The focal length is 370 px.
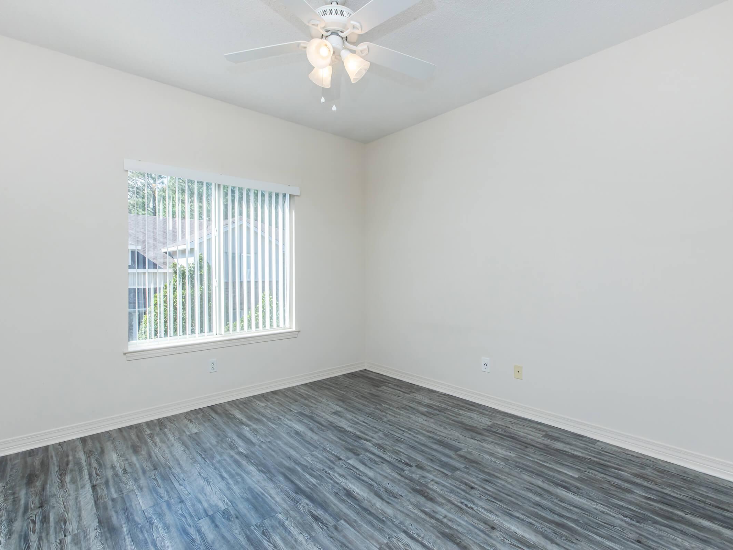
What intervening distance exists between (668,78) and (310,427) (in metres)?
3.38

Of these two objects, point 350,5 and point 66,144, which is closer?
point 350,5

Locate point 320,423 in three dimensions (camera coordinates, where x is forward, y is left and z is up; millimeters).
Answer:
(2916, 367, -1168)

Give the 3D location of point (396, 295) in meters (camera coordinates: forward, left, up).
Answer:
(4.20, -0.33, -0.23)

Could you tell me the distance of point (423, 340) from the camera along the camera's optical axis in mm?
3908

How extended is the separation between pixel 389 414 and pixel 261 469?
48.2 inches

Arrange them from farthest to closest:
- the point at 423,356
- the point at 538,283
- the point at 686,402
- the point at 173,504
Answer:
the point at 423,356
the point at 538,283
the point at 686,402
the point at 173,504

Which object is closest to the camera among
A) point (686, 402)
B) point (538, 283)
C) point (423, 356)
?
point (686, 402)

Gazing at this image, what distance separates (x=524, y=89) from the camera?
10.2ft

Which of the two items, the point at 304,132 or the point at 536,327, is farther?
the point at 304,132

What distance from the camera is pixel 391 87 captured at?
10.1 feet

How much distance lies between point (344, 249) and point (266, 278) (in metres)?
1.02

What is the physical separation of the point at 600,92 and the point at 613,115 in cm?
20

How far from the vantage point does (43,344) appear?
2479 millimetres

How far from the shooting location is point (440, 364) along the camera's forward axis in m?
3.75

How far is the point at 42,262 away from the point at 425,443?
116 inches

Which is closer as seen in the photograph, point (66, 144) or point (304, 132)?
point (66, 144)

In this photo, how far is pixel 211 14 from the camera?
2183 millimetres

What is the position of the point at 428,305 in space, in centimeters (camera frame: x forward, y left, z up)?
(387, -63, -32)

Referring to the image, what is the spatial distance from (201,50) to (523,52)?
2.25 metres

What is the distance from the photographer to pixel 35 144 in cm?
246

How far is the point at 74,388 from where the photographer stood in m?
2.58

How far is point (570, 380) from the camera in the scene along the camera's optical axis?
113 inches
